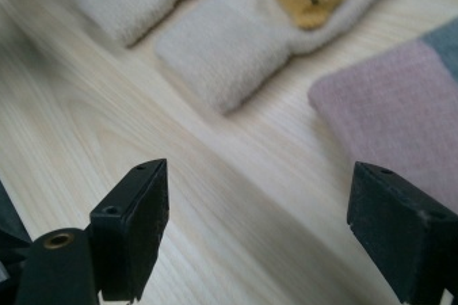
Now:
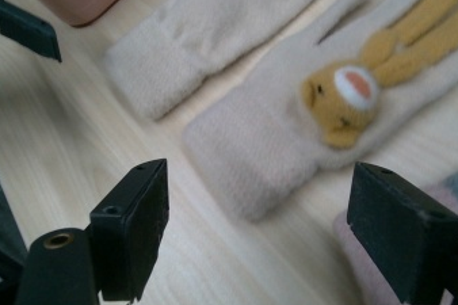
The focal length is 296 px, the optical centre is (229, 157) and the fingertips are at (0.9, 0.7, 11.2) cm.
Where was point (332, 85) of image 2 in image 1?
out of view
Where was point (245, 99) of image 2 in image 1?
[215, 4]
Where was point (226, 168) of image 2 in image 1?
[198, 61]
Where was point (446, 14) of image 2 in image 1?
out of view
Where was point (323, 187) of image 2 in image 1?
[297, 76]
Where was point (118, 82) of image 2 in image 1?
[88, 9]
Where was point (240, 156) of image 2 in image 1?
[211, 49]
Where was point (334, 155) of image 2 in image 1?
[305, 35]
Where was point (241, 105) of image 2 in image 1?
[211, 9]
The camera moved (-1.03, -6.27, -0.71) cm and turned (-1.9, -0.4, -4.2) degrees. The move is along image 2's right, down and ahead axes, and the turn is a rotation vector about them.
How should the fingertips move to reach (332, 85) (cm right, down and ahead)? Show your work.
Match in image 1: out of view, so can't triangulate
Depth ≈ 14.9 cm
Right of the camera = (x - centre x) * depth / focal length = (332 - 229) * 14.9 / 296 = 5.2 cm
Down from the camera = (y - centre y) * depth / focal length = (85 - 157) * 14.9 / 296 = -3.6 cm
From the fingertips = (right, down, depth) - fingertips = (5.2, -3.6, 14.9) - (0.9, 0.7, 11.2) = (4.3, -4.3, 3.7) cm
Would closing now pinch that exact spot? no
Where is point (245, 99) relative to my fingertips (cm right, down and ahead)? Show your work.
Match in image 1: (215, 4)
Lens distortion: small
Corrected for the turn = (215, 4) rotated by (1.9, 0.4, 4.2) degrees = (229, -9)
Disparity in y = -9 - 99 = -108 px
Pixels from centre = -9 - 157 = -166 px
Depth = (focal length * move down - pixels from centre * move ahead) / disparity = (296 * (-6.27) - (-166) * (-0.71)) / (-108) = (-1855.92 - 117.86) / (-108) = -1973.78 / (-108) = 18.3 cm
Right of the camera = (x - centre x) * depth / focal length = (245 - 229) * 18.3 / 296 = 1.0 cm
Down from the camera = (y - centre y) * depth / focal length = (99 - 157) * 18.3 / 296 = -3.6 cm
From the fingertips = (right, down, depth) - fingertips = (1.0, -3.6, 18.3) - (0.9, 0.7, 11.2) = (0.1, -4.3, 7.1) cm
Would closing now pinch that exact spot? no
